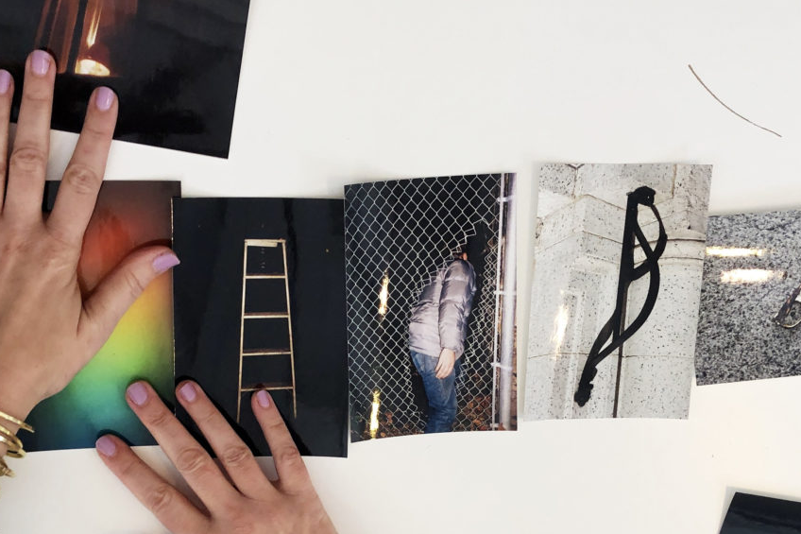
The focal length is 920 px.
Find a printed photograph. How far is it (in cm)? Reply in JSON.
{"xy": [132, 332], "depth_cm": 54.4}
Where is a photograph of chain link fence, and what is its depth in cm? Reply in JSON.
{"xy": [432, 305], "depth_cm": 55.2}
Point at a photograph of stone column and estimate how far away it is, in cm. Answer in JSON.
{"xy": [615, 289], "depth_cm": 55.7}
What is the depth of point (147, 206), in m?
0.533
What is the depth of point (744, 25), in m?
0.542
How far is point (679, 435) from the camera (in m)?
0.574
